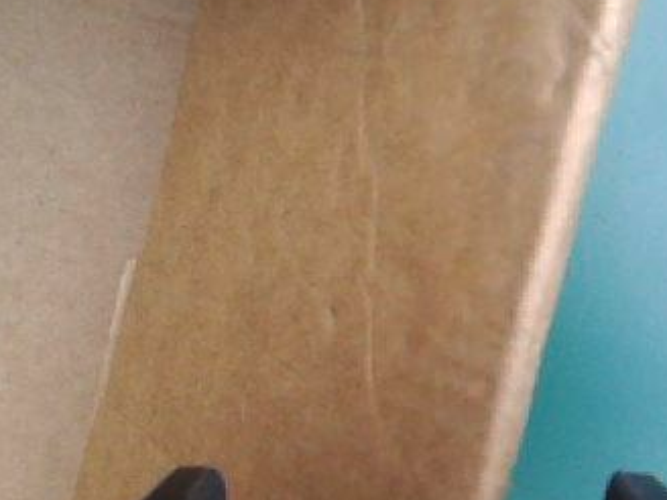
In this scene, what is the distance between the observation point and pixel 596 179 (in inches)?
8.03

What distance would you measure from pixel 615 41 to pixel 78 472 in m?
0.166

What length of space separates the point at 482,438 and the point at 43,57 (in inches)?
5.91

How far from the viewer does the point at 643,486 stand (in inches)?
4.38

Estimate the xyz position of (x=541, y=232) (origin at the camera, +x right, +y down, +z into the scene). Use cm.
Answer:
(2.1, -0.2, 10.1)

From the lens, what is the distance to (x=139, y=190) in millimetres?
217

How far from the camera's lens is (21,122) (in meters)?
0.220

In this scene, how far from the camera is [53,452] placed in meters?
0.224

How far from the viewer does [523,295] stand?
10.2 cm

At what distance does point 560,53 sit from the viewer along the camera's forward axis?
101 millimetres

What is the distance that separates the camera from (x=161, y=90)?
0.706 feet

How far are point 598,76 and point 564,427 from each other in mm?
125

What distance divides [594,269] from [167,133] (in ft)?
0.308

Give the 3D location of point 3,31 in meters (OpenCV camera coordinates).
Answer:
(-0.069, -0.046, 0.220)

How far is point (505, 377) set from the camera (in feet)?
0.337

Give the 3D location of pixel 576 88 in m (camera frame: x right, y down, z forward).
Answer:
(0.024, -0.016, 0.099)

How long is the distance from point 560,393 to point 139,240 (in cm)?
9.5
